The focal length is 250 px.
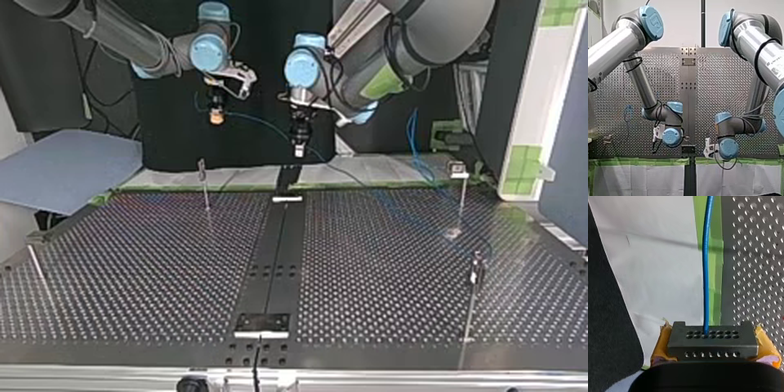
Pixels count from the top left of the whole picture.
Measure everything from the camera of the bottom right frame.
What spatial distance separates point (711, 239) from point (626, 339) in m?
0.456

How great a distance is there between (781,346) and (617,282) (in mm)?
437

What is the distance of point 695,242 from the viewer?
1.519 ft

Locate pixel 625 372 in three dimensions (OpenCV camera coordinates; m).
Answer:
(-0.191, 0.247, 0.795)

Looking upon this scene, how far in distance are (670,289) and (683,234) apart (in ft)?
0.477

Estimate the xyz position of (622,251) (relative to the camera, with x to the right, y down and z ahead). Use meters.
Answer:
(-0.147, -0.097, 0.587)

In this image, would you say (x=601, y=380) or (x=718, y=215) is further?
(x=601, y=380)

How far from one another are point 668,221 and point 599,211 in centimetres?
17.7

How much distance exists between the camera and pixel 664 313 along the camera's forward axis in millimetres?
629

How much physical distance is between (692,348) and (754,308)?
1.279 feet

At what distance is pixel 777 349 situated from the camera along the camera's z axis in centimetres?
49.6

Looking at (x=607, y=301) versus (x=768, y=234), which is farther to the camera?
(x=607, y=301)

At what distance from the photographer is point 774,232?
37.9 cm

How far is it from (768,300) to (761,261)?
79 mm

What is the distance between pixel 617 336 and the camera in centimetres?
74.3

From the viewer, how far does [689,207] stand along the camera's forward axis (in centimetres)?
43.0

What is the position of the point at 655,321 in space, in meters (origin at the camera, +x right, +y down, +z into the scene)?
(-0.082, 0.074, 0.674)

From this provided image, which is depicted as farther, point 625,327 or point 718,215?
point 625,327

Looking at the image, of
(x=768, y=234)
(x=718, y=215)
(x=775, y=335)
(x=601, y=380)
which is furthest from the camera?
(x=601, y=380)

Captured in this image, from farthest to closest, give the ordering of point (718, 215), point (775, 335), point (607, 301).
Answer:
point (607, 301) > point (775, 335) > point (718, 215)

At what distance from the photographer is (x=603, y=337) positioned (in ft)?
2.346

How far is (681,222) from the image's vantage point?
0.456 m

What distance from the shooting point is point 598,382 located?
73.8 centimetres
